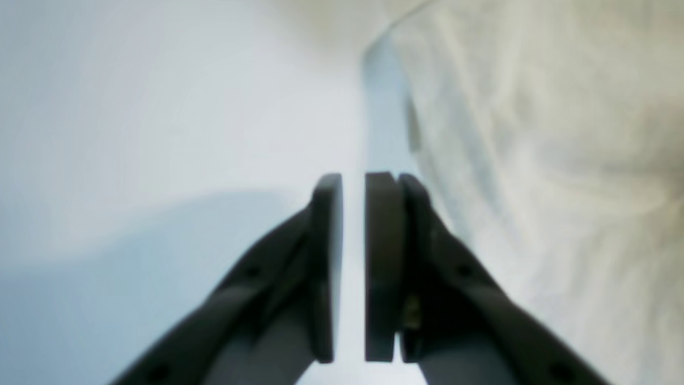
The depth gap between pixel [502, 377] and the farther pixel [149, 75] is 3.7 inches.
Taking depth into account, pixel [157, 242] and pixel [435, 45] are 4.9 inches apart.
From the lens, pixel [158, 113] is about 6.3 inches away.
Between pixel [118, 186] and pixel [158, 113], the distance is 1.3 inches.
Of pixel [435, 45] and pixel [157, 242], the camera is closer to pixel [435, 45].
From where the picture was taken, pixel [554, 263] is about 6.0 inches away.
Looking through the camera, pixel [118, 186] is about 6.6 inches away.
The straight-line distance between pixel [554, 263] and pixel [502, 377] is 4.0 inches.
